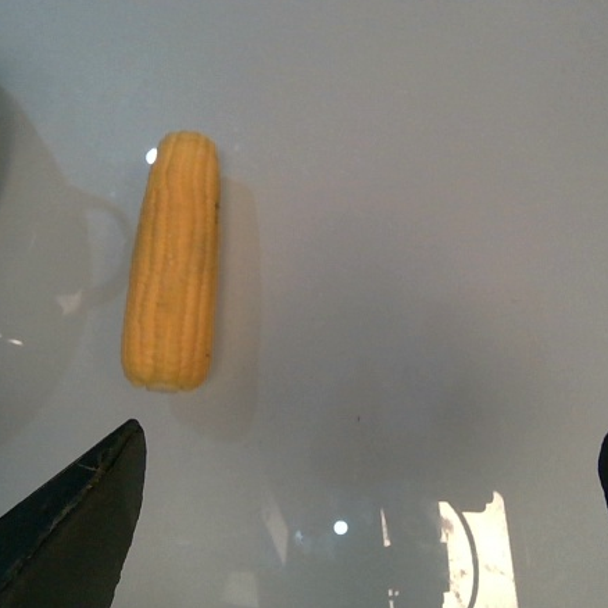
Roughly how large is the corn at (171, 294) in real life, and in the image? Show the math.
True size ≈ 15.7 cm
Opposite edges: (163, 391), (187, 132)
Size in pixels = sqrt((187 - 163)^2 + (391 - 132)^2) = 260 px
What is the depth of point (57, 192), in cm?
38.4
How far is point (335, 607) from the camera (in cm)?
30.9
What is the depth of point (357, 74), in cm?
38.3
